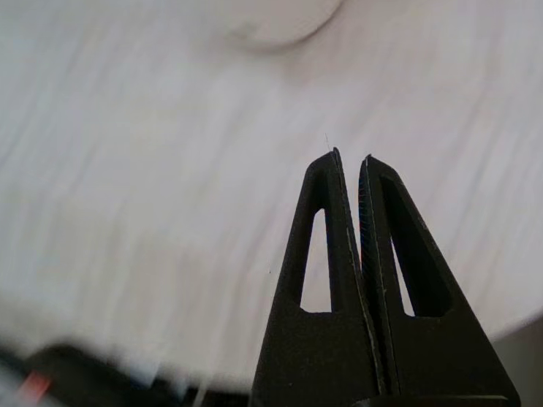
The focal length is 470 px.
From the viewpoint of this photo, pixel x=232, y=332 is 28 cm away.
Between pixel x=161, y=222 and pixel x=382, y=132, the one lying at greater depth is pixel x=161, y=222.
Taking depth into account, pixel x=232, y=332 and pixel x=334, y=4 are 20 cm apart.
